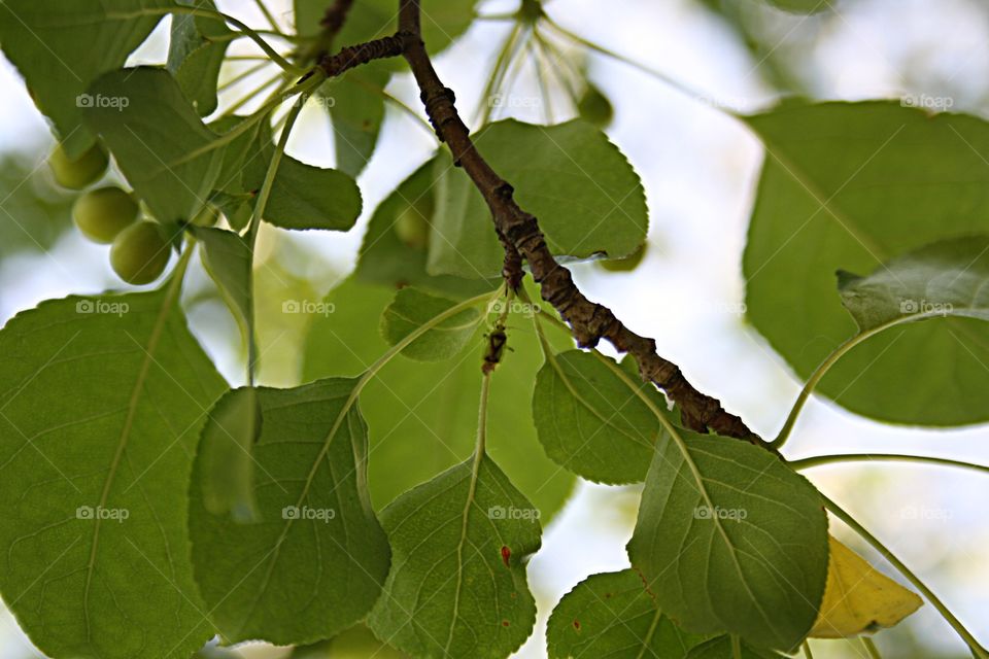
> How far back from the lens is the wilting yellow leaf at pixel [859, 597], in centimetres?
26.5 centimetres.
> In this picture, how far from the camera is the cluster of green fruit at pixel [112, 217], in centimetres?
30.9 centimetres.
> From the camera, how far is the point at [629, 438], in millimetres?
284 millimetres.
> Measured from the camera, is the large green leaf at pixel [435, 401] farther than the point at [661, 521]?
Yes.
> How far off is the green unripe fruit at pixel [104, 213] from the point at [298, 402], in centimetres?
7.8 centimetres.
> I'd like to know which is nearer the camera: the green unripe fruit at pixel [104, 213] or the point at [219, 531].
The point at [219, 531].
